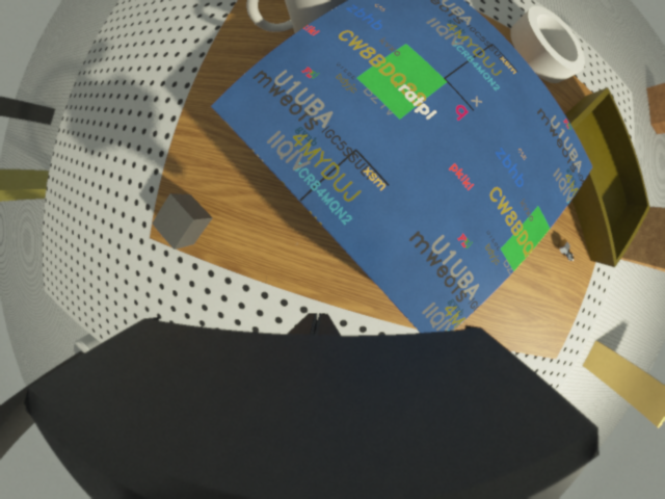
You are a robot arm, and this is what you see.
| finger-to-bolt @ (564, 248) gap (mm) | 316 |
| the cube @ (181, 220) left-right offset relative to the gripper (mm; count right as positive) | -140 |
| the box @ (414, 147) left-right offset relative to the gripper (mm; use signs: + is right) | 60 |
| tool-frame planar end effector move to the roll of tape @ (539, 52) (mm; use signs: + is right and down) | [261, -275] |
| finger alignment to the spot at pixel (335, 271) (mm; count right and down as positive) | [9, -3] |
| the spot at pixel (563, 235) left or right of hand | right |
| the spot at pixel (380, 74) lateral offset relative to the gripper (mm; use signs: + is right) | 40 |
